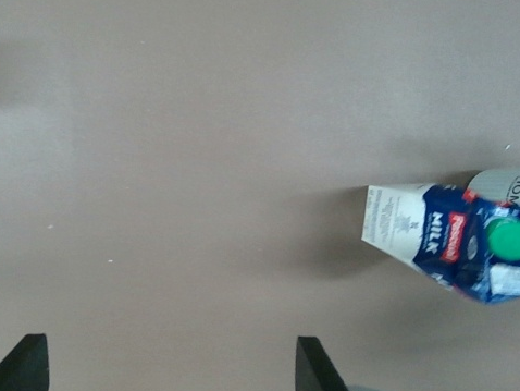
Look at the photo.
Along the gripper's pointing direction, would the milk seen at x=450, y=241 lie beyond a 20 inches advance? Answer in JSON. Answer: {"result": false}
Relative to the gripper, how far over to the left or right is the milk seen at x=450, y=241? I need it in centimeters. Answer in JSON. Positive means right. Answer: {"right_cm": 24.3}
